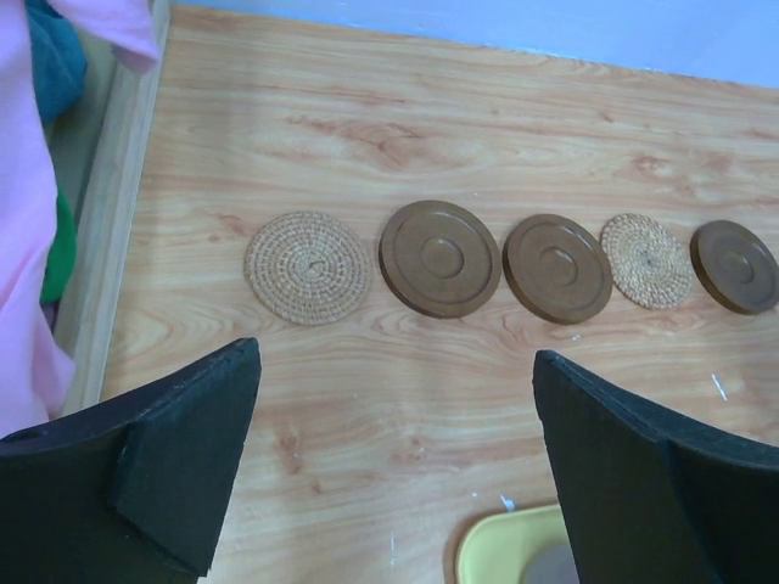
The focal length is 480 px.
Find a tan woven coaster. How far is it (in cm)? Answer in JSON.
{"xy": [307, 267], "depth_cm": 37.8}
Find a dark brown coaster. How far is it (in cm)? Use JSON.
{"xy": [440, 256], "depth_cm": 41.3}
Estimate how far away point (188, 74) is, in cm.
42.2
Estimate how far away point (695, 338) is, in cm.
46.4
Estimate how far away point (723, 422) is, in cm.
43.4
